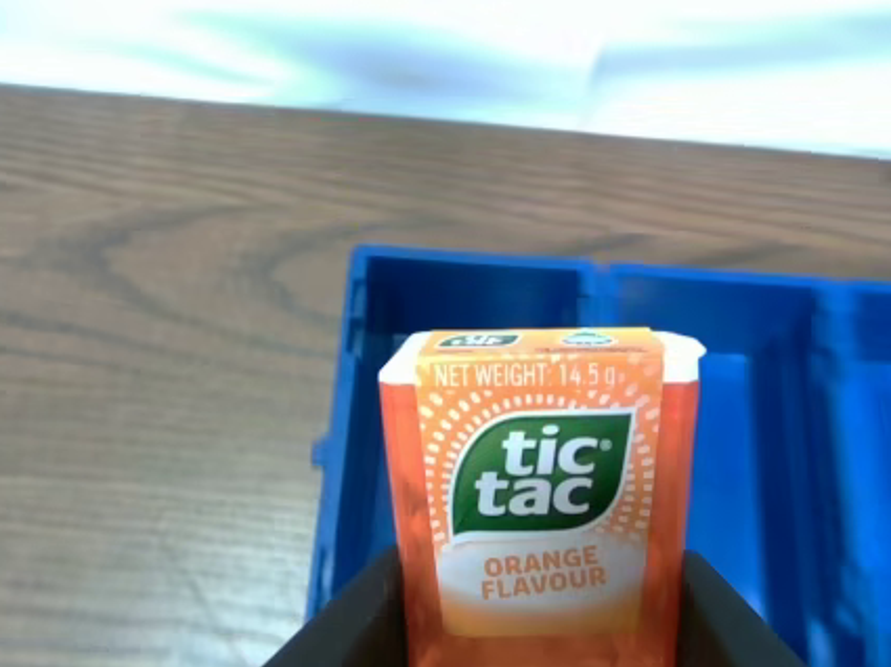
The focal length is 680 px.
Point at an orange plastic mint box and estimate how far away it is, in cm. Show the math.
Position in the image: (539, 416)
Edges: (397, 523), (684, 523)
Apparent size = 684 - 397 = 287 px
Actual size: about 3.1 cm
Distance = focal length * actual size / apparent size = 680 * 3.1 / 287 = 7.3 cm
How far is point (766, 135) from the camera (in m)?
0.38
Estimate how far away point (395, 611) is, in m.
0.08
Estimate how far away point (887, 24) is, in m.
0.30
